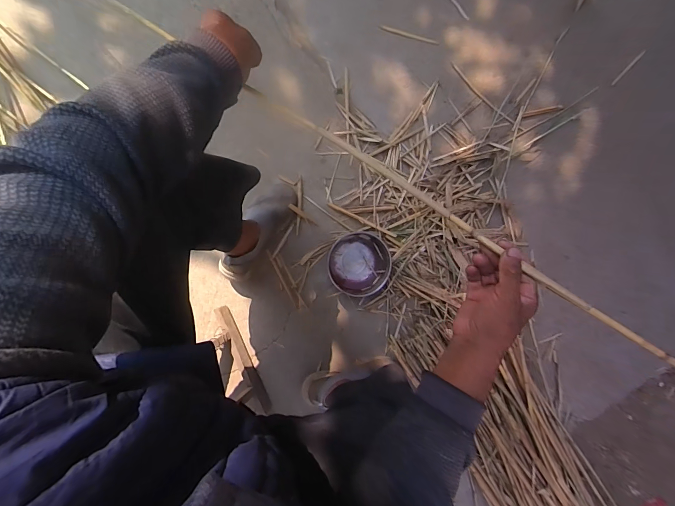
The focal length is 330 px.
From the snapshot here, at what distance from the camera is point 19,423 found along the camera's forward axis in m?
0.12

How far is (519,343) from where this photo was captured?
0.73 m

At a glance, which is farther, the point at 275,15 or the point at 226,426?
the point at 275,15

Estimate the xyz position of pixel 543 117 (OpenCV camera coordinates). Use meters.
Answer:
(0.539, -0.356, 0.858)

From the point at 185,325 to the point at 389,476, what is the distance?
33.0 centimetres

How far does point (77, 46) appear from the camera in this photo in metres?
0.78

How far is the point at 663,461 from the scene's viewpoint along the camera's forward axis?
3.259 feet

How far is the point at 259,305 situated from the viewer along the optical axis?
85.9 centimetres

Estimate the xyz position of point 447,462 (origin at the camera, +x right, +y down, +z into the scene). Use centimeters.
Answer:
(11.8, 22.4, 35.0)

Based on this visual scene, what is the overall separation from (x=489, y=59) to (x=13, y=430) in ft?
3.50

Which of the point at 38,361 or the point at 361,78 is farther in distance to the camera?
the point at 361,78

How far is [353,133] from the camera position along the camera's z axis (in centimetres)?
86.8

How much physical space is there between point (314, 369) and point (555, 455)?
0.65 meters

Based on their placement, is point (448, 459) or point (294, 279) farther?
point (294, 279)

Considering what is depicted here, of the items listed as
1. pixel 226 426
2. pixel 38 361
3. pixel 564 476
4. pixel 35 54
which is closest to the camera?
pixel 38 361

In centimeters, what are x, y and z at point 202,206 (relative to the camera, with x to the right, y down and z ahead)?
(-18.8, -6.5, 45.7)

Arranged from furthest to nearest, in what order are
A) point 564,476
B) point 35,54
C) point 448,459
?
point 564,476 → point 35,54 → point 448,459

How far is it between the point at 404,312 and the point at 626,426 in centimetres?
80.8

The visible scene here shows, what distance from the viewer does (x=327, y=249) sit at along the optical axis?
0.85 metres

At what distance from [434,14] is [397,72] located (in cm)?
17.0

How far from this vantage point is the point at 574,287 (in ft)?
3.03

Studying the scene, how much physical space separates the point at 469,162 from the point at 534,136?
181 mm

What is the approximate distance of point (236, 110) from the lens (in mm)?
799
